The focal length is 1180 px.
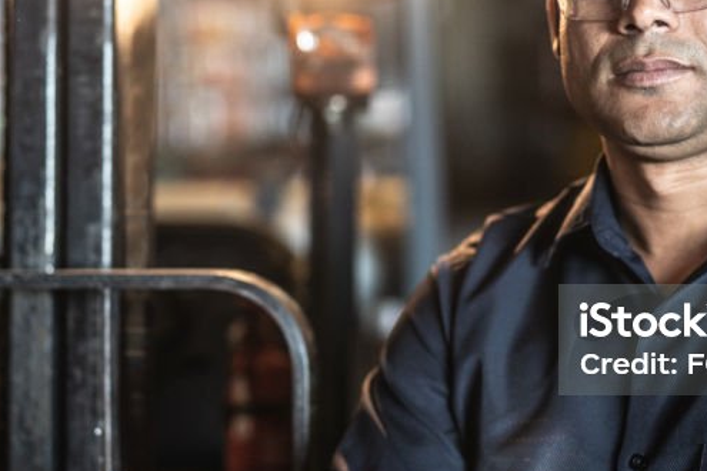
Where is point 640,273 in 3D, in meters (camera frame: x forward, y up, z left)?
(2.16, -0.07, -0.53)

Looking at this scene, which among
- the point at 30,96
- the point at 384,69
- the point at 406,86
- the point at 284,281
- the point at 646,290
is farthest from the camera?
the point at 384,69

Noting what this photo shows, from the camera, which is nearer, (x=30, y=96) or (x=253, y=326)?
(x=30, y=96)

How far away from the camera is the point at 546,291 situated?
2.23 m

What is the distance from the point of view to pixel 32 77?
2589 millimetres

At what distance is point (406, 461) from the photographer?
2.17 meters

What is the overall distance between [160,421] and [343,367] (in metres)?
1.45

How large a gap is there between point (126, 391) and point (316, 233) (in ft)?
3.76

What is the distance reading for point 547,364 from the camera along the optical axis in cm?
214

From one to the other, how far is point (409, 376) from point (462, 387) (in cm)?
11

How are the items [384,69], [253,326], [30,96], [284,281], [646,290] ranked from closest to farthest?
1. [646,290]
2. [30,96]
3. [253,326]
4. [284,281]
5. [384,69]

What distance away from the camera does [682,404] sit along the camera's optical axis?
6.52 feet

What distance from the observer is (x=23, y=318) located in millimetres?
2622

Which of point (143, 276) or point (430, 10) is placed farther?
point (430, 10)

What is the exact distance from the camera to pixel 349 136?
367cm

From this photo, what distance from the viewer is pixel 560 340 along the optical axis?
215cm

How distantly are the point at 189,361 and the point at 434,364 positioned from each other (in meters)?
2.38

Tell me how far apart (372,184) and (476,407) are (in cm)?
643

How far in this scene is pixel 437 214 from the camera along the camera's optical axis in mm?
6303

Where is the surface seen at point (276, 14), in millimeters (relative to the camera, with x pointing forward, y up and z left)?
(3892, 733, 255)

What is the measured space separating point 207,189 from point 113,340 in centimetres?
652

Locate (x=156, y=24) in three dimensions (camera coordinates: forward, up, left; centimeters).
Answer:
(278, 50, 46)

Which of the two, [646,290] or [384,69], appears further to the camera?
[384,69]
